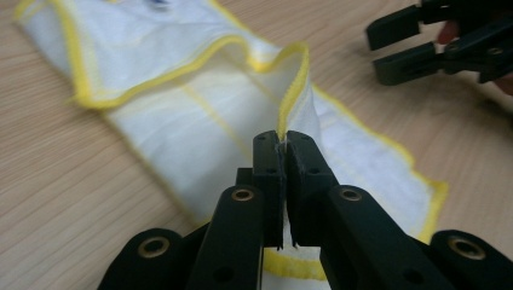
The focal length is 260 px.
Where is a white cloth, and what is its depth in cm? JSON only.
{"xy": [200, 109], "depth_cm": 16.2}
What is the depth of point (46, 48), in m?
0.17
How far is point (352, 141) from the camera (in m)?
0.18
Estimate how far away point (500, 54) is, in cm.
15.0
